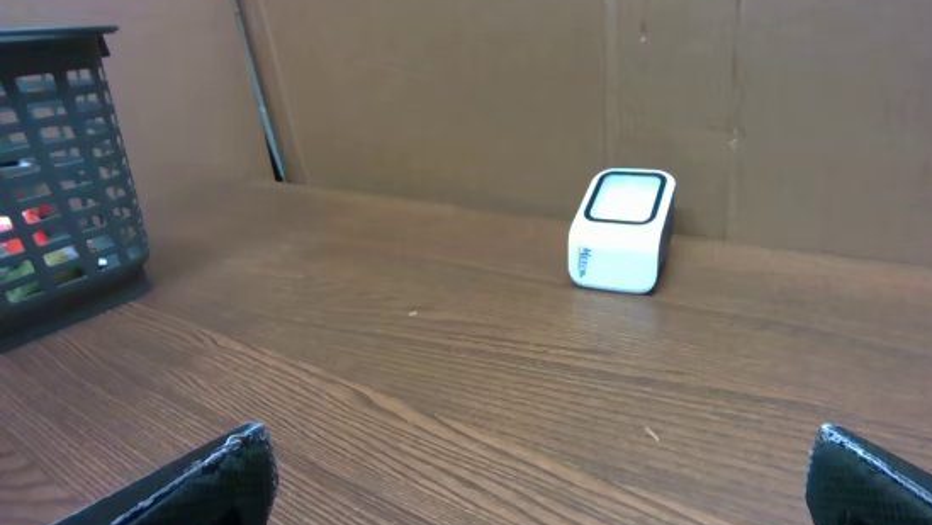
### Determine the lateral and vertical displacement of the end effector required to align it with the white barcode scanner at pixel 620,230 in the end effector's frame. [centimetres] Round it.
right 7 cm, down 13 cm

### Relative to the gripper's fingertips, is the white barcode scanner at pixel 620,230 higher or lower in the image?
higher

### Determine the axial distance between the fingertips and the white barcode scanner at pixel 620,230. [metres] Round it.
0.41 m

